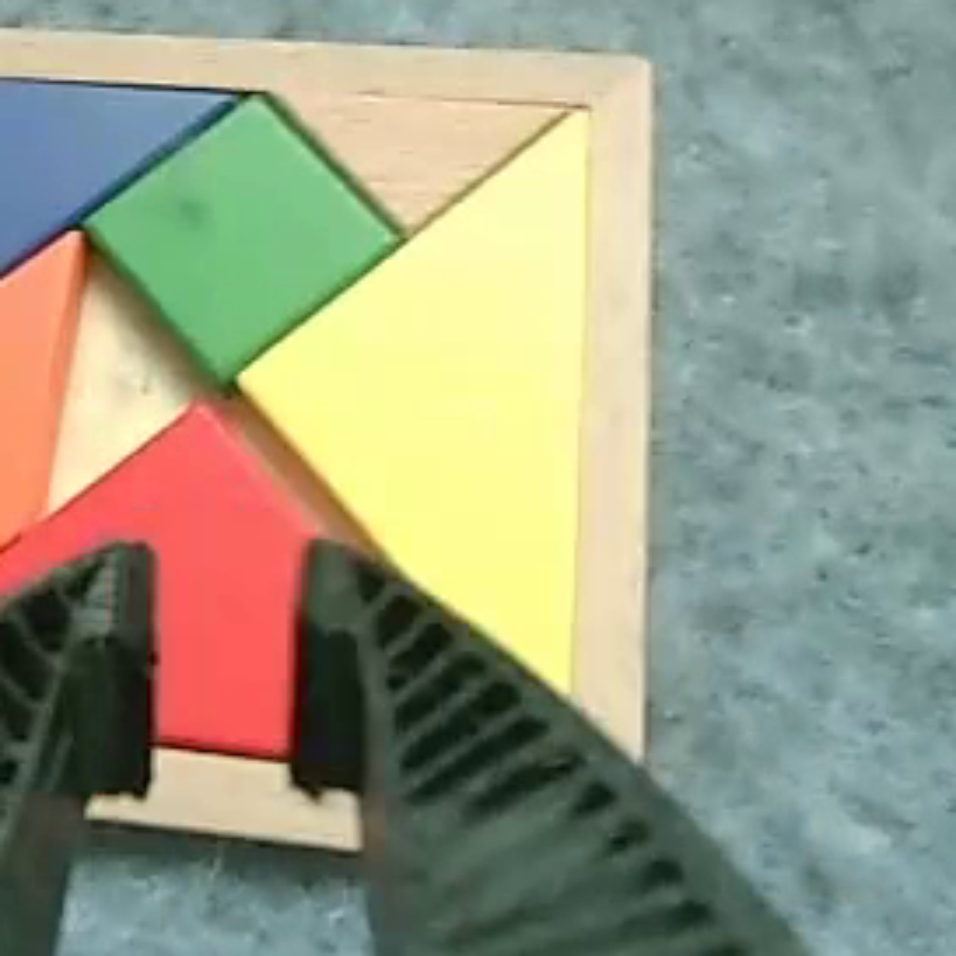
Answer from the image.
How wide must the gripper open to fit around the green square? I need it in cm. A rough figure will do.
Answer: 3 cm
I want to know how far the yellow triangle @ column 432, row 390 is from the camera. I need it in cm. A rough figure will do.
Answer: 22 cm
How far is the green square from where the picture was taken? I need it in cm. A rough figure will do.
Answer: 23 cm
